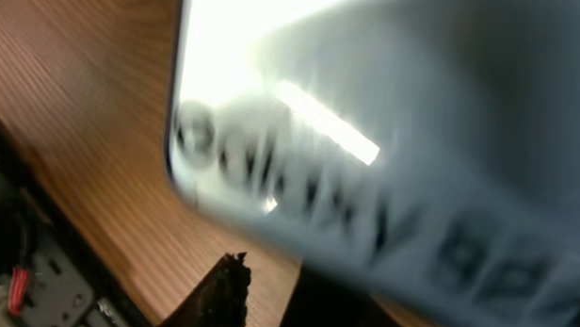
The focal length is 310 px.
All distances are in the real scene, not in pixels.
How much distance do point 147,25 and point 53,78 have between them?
0.377 feet

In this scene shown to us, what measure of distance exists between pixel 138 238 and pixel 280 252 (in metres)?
0.127

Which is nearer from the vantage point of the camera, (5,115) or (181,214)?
(181,214)

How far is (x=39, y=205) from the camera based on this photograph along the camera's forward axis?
0.269 meters

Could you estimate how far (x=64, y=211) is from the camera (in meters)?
0.284

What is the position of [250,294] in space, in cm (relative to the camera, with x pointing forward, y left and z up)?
(23.6, 3.0, -10.1)

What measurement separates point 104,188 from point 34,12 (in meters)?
0.198

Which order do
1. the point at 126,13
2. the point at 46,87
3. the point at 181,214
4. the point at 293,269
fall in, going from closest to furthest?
1. the point at 293,269
2. the point at 181,214
3. the point at 126,13
4. the point at 46,87

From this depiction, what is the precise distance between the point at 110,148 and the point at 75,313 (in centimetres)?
13.9

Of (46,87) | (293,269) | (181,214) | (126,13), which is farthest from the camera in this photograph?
(46,87)

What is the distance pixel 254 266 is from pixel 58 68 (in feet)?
0.878

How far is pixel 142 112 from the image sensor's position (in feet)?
0.871

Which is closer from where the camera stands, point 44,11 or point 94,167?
point 94,167

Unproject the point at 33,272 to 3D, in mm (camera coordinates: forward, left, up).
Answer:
(258, 219, -93)

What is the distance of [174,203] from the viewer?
0.255 metres

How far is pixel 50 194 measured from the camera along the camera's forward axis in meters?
0.289

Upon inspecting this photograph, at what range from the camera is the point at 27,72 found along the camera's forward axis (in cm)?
30.2

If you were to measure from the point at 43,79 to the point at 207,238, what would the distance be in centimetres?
23.3

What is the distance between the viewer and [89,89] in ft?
0.923

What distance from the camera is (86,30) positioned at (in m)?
0.285

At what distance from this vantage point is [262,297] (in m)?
0.233

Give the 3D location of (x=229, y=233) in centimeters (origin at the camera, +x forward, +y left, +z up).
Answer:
(24.2, 4.8, -5.5)

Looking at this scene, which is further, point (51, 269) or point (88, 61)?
point (88, 61)
